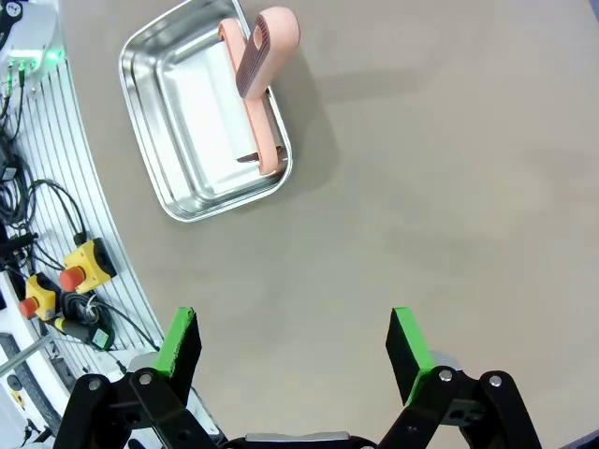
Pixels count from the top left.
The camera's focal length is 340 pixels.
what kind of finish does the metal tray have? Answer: smooth and shiny
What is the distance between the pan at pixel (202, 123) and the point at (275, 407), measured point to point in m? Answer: 0.344
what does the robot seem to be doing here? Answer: handling pink-handled items and a metal tray
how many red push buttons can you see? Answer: two
